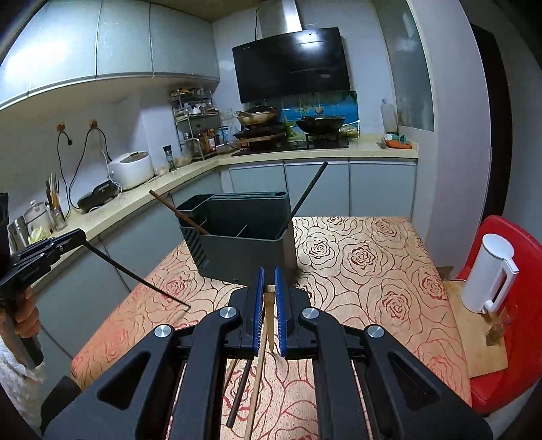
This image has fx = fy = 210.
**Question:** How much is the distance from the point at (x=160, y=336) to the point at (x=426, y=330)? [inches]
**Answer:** 13.5

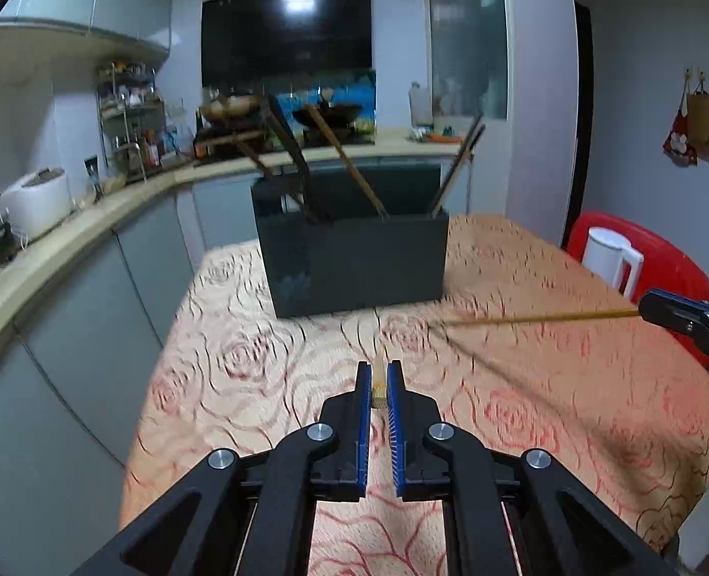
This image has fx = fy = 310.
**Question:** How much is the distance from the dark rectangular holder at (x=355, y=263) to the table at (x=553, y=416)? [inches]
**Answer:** 10.1

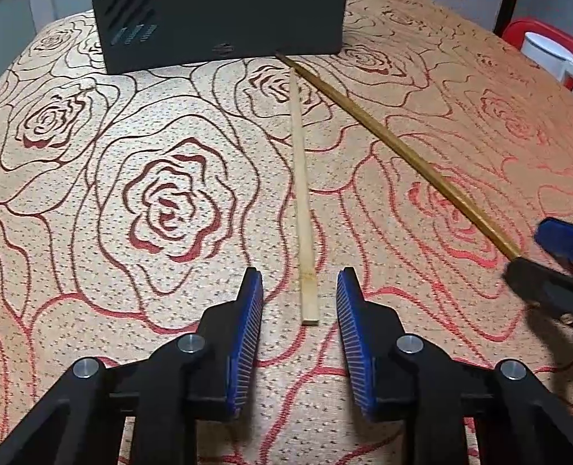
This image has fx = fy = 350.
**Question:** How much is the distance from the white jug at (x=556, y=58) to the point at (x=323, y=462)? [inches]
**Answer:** 31.6

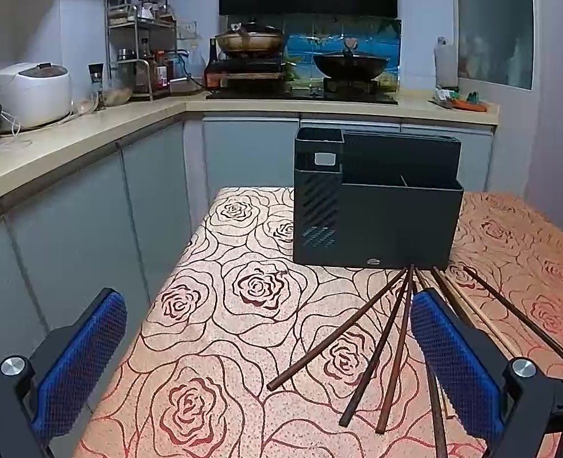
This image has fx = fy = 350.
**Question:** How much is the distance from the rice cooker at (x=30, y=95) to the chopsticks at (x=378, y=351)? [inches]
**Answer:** 43.0

